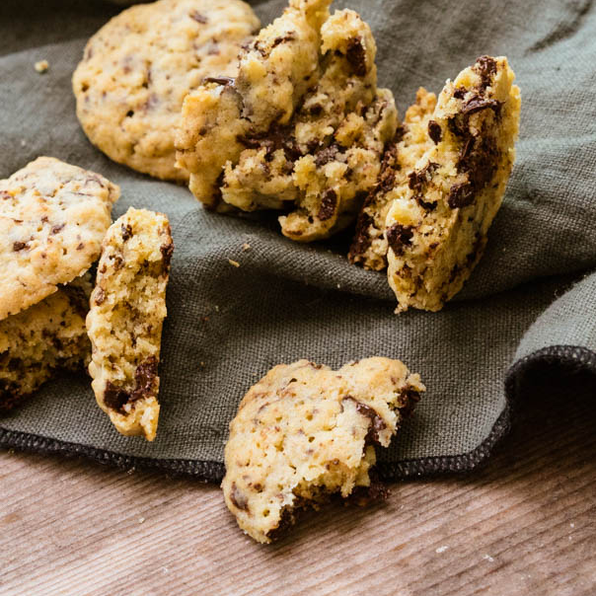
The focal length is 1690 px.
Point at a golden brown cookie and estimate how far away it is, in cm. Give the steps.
Position in the image: (441, 186)
Edges: (398, 310), (501, 58)
Size in pixels = √((501 − 398)² + (310 − 58)²) = 272 px
Real size ≈ 6.6 cm
Distance from the camera = focal length × real size ÷ size in pixels = 1690 × 6.6 ÷ 272 = 41.0 cm
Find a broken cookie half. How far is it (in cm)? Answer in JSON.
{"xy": [294, 119], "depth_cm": 43.0}
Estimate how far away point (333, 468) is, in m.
0.396
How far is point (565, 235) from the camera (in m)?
0.424
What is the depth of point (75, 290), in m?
0.425
